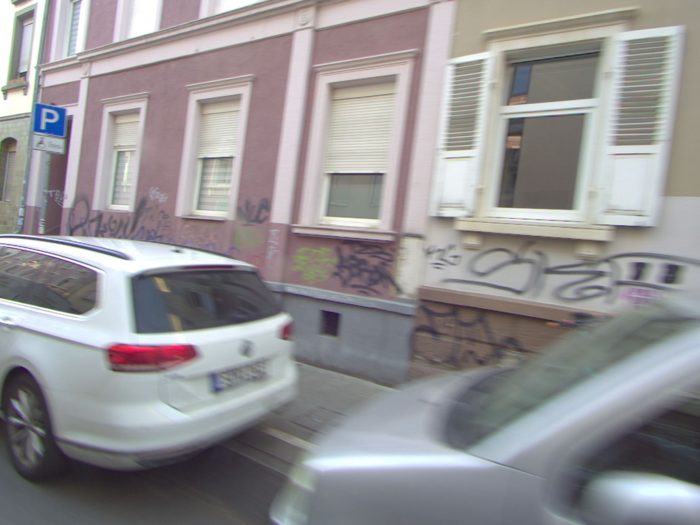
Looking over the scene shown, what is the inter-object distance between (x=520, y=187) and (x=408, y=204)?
2574 mm

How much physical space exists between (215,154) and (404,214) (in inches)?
147

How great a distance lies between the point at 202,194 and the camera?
770 cm

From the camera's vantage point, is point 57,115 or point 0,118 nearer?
point 57,115

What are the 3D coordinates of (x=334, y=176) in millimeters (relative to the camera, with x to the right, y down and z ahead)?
(-248, -1285, 6738)

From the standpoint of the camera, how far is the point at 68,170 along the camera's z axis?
9.55 meters

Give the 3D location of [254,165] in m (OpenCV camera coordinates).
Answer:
(-1.48, -1.45, 6.69)

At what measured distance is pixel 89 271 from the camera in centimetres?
266

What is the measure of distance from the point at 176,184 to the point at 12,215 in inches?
248

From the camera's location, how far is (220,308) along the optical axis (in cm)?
274

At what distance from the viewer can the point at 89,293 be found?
2.65m

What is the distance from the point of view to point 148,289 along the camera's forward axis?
2.57 meters

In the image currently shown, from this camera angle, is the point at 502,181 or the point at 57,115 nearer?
the point at 502,181

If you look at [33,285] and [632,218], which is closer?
[33,285]

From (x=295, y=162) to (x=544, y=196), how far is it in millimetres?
7162

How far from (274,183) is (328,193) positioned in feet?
2.95

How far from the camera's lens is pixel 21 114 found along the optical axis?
1087cm

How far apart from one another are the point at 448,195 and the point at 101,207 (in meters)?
7.38

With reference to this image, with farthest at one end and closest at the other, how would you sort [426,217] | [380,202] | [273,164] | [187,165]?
1. [187,165]
2. [273,164]
3. [380,202]
4. [426,217]

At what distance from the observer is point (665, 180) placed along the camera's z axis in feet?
13.8

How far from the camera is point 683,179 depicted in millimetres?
4145

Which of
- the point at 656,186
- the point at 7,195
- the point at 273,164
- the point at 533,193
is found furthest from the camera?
the point at 7,195

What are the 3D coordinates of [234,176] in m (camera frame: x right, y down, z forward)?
(-1.87, -1.33, 6.91)
